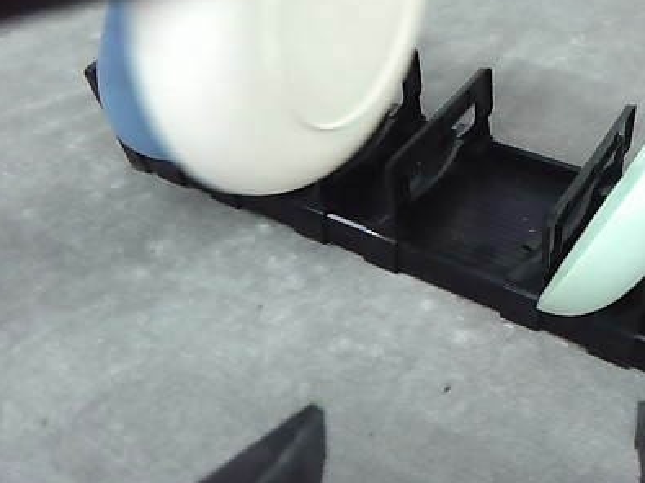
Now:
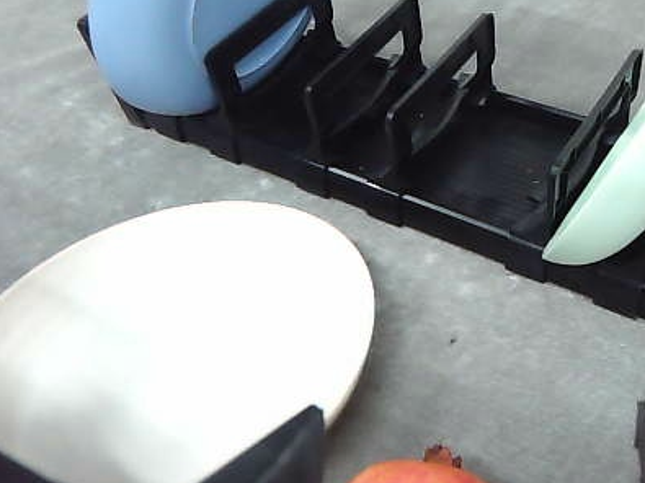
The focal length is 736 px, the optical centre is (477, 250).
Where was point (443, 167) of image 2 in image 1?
[440, 214]
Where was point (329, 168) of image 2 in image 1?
[327, 215]
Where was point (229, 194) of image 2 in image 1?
[228, 238]
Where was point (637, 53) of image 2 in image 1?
[631, 108]
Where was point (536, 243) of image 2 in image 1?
[531, 293]
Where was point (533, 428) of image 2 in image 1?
[526, 478]
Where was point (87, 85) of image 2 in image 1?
[90, 129]
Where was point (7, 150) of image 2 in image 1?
[10, 192]
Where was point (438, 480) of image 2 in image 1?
out of view
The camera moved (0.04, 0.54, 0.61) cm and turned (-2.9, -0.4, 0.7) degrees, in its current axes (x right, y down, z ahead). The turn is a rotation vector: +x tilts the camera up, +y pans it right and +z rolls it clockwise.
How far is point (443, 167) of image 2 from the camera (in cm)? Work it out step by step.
Match in image 1: (440, 214)
Lens distortion: small
Without the rotation = (440, 214) rotated by (2.9, 0.4, -0.7) degrees = (444, 177)
Shift in y = 177 − 167 = 10 px
Pixels from centre = 177 − 250 = -73 px
Depth = (focal length × move down − pixels from centre × move ahead) / shift = (736 × 0.54 − (-73) × 0.61) / 10 = (397.44 − (-44.53)) / 10 = 441.97 / 10 = 44.2 cm
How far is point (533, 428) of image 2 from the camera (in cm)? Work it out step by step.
Match in image 1: (526, 478)
Lens distortion: small
Without the rotation = (526, 478) rotated by (2.9, 0.4, -0.7) degrees = (533, 437)
Shift in y = 437 − 428 = 9 px, too small to triangulate
Estimated depth ≈ 33.5 cm
